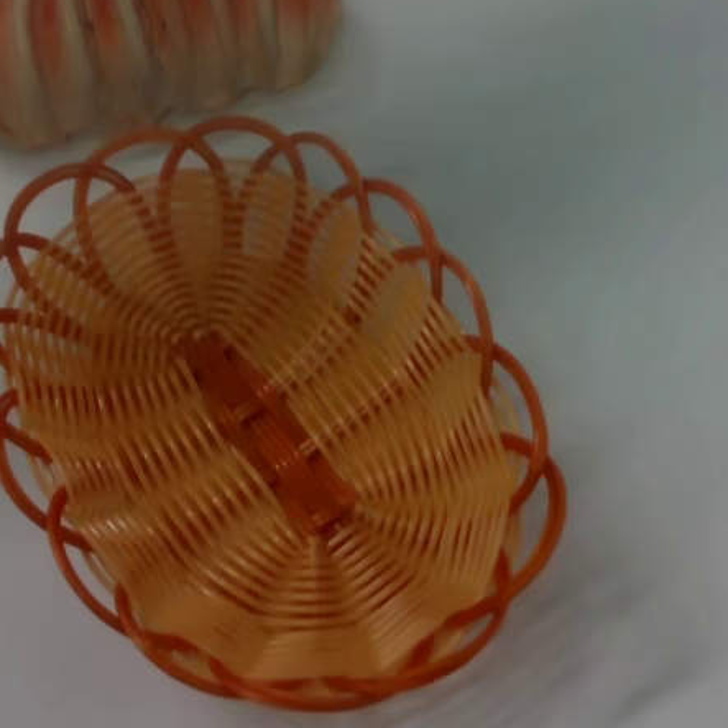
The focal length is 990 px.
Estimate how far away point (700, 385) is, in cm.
28.0
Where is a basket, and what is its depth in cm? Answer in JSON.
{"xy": [280, 452], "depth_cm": 27.3}
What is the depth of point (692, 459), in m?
0.268
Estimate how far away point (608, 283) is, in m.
0.301
